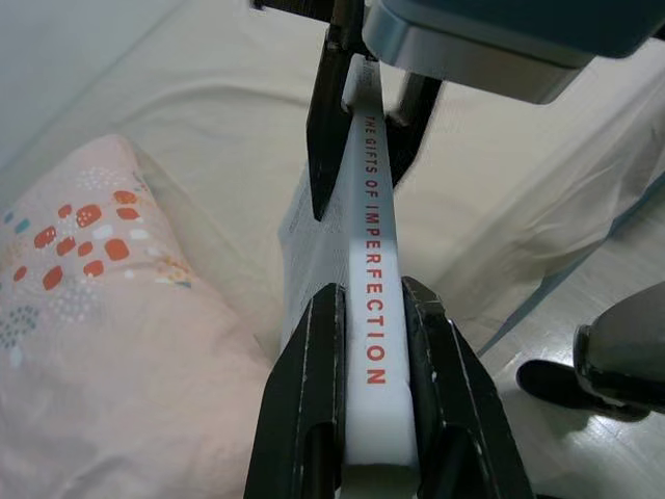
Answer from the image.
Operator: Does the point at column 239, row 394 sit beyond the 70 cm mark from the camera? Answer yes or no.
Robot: no
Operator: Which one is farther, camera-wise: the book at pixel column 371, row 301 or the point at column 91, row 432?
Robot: The point at column 91, row 432 is the more distant one.
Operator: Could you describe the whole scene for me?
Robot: A white book is held spine-up between dark gripper fingers, above a surface covered in cream fabric. A pale pink pillow with a colorful pattern lies to the left. At the right, a dark shoe and part of a grey object can be seen over a shiny floor.
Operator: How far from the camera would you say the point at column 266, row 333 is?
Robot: Roughly 46.4 cm.
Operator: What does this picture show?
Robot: It shows a robotic gripper holding a copy of The Gifts of Imperfection over cream-colored fabric, next to a patterned pink pillow.
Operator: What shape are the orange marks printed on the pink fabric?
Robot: They are small, rounded, irregular blobs, a bit like pebbles.
